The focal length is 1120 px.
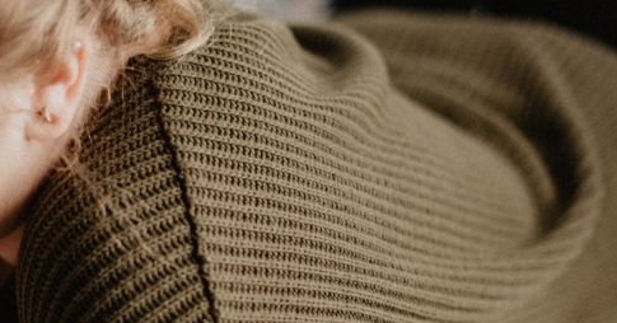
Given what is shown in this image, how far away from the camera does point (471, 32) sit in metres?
1.40

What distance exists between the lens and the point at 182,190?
0.66 m

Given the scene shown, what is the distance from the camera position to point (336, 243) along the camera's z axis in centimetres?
74

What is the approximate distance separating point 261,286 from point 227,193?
0.06 meters

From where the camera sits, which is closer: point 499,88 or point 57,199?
point 57,199

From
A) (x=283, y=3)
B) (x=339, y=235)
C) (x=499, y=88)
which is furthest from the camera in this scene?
(x=283, y=3)

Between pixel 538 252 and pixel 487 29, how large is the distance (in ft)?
1.49

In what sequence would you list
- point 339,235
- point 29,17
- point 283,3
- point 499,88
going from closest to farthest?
point 29,17, point 339,235, point 499,88, point 283,3

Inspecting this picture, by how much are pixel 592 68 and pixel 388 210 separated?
2.19ft

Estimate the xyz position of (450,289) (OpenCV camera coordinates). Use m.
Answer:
(0.11, 0.10, 0.87)

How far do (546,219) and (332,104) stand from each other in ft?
1.33

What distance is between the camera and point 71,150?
70 centimetres

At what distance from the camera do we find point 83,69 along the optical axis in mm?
665

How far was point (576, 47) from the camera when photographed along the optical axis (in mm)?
1430

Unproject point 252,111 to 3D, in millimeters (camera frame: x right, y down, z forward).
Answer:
(-36, -32, 718)

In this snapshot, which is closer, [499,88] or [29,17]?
[29,17]

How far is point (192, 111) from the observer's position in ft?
2.27

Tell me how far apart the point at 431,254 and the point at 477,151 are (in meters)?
0.28

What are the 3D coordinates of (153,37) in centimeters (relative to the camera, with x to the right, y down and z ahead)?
(-10, -8, 72)

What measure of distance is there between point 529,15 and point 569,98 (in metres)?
0.56

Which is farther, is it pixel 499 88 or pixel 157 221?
pixel 499 88

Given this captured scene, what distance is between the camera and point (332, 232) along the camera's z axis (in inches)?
29.1

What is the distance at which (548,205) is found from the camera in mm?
1152
